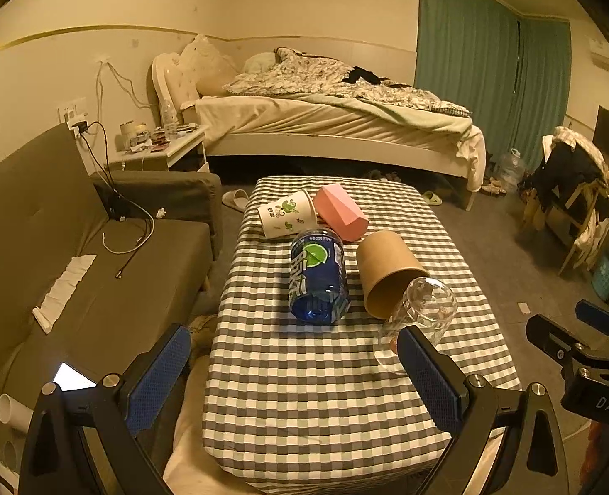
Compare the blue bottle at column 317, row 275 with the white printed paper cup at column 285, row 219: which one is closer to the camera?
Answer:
blue bottle
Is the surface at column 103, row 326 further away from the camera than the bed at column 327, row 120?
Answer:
no
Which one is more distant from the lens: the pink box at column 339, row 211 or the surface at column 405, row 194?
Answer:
surface at column 405, row 194
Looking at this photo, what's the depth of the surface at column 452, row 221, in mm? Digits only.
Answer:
1442
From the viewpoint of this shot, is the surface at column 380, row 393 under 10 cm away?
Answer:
no
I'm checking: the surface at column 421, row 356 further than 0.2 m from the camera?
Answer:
no
